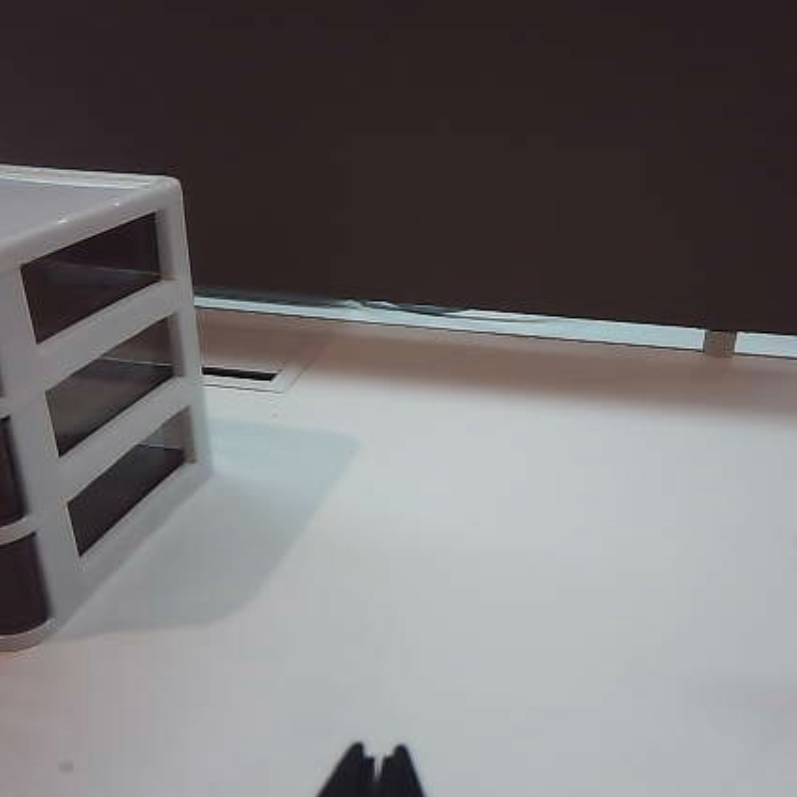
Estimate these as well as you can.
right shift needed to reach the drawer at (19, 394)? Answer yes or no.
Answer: No
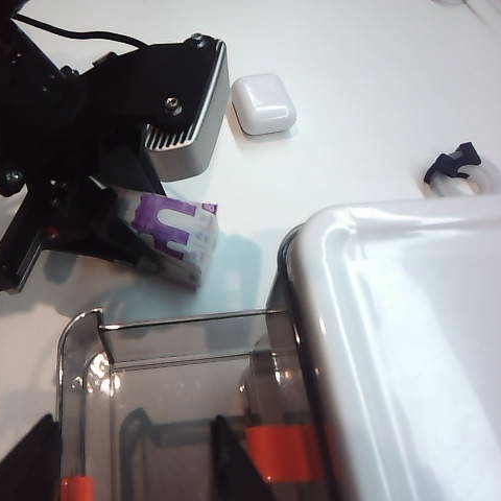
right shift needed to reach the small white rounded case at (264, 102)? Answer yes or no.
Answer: Yes
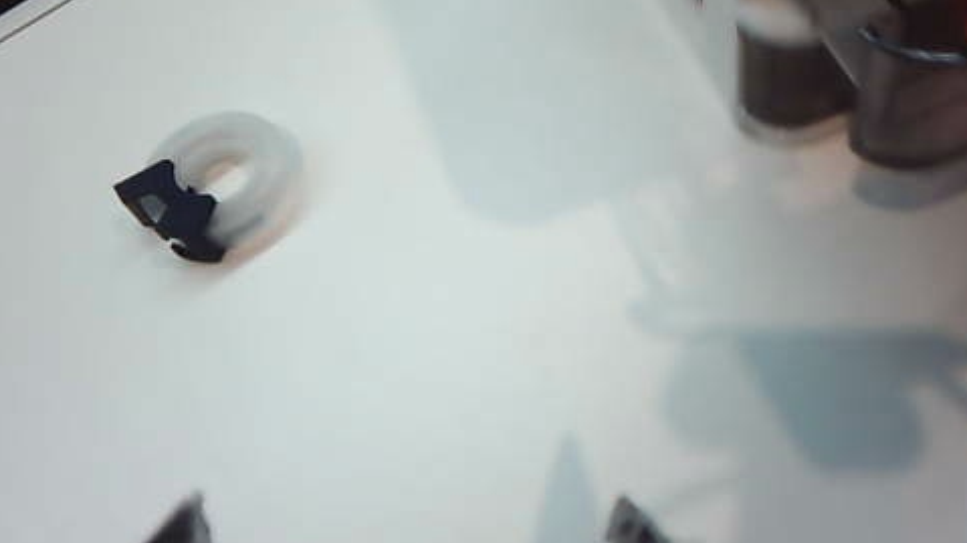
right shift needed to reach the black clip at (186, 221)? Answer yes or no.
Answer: No
